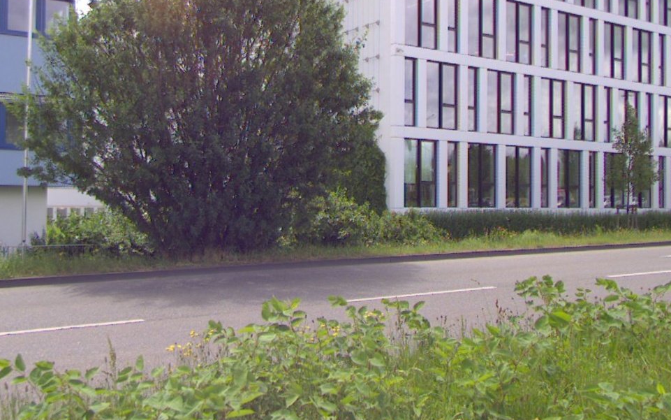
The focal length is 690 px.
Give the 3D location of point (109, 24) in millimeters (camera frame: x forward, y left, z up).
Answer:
(10744, 3677, 2919)

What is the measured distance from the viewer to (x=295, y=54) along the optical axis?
13234 millimetres

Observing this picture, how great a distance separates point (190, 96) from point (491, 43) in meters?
24.3

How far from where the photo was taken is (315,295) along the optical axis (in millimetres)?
9556

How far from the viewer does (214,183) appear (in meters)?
13.8

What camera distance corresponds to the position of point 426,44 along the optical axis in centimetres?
3226

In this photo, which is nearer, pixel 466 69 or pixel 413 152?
pixel 413 152

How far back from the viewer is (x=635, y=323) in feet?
18.9

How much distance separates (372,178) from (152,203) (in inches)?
764

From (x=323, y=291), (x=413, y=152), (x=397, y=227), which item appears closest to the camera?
(x=323, y=291)

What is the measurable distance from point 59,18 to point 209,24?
102 inches

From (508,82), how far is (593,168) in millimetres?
7947

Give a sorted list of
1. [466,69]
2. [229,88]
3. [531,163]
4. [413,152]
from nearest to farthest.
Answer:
[229,88] < [413,152] < [466,69] < [531,163]

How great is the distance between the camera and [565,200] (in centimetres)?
3919

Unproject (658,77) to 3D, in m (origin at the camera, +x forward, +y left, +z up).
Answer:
(44.52, -19.16, 7.74)

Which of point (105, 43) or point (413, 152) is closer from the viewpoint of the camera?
point (105, 43)

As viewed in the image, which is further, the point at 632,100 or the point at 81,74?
the point at 632,100

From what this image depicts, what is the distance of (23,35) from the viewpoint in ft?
70.5

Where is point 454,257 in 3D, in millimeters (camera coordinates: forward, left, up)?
(14766, -2405, -936)

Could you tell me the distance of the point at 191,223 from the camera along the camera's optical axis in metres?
12.5

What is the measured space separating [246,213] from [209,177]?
127 centimetres

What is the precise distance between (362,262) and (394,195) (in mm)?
17858

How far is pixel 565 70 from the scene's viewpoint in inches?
1522
